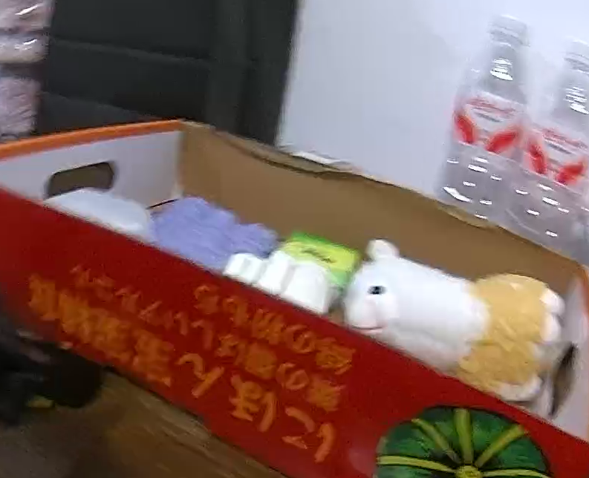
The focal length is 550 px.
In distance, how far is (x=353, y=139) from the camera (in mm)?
546

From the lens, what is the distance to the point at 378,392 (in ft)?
0.544

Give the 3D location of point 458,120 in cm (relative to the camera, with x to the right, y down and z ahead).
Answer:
(13.7, -10.2, 44.1)

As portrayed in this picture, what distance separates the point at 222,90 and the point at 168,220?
15.5 centimetres

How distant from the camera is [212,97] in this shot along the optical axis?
46.4cm

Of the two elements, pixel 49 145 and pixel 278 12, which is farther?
pixel 278 12

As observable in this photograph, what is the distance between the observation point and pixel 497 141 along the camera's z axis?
0.427 meters

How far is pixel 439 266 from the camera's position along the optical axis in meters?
0.375

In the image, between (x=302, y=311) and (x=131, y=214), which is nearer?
(x=302, y=311)

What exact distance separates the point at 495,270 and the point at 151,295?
24.6 centimetres

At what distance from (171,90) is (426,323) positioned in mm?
325

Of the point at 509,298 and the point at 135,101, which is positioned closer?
the point at 509,298

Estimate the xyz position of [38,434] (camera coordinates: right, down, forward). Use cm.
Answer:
(-9.6, 7.2, 18.3)

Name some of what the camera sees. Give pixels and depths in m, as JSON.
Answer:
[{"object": "vase", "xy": [16, 46], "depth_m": 0.576}, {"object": "box", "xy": [272, 380], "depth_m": 0.184}]

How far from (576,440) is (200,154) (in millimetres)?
363

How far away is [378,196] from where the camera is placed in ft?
1.273

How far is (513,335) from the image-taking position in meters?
0.258

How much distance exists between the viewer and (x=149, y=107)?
0.499 m
